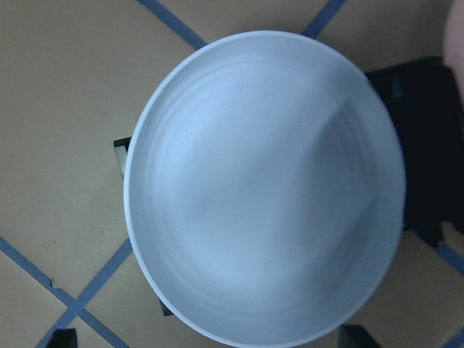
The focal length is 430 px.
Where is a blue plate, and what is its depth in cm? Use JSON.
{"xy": [262, 190], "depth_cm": 30.6}
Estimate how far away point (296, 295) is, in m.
0.299
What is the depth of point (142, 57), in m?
0.332
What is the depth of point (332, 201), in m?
0.302
